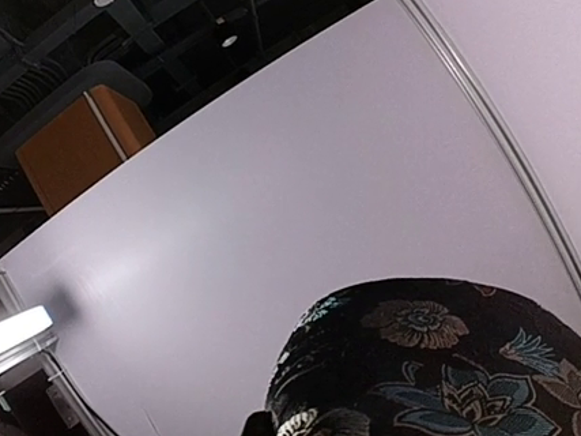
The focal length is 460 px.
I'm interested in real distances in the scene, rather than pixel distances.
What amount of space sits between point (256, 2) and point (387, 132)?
9.677 ft

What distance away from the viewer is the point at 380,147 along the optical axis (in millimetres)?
857

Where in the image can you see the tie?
(475,382)

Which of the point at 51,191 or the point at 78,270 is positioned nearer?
the point at 78,270

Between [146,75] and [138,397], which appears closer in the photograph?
[138,397]

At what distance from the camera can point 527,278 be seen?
87.0 cm

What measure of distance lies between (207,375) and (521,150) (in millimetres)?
764

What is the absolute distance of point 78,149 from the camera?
2679 millimetres

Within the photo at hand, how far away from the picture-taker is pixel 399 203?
862mm

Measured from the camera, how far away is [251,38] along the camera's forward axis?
3912 mm

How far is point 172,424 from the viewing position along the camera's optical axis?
2.920 ft

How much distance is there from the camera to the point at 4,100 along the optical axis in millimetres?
2623

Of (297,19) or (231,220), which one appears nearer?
(231,220)

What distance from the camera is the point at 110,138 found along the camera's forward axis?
2680 millimetres

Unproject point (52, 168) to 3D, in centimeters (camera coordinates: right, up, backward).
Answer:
(-152.0, 30.2, -268.9)

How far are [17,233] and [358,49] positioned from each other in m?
4.365

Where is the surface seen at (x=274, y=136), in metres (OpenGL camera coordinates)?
(-0.030, 0.151, -0.859)

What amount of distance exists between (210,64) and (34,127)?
1.769m
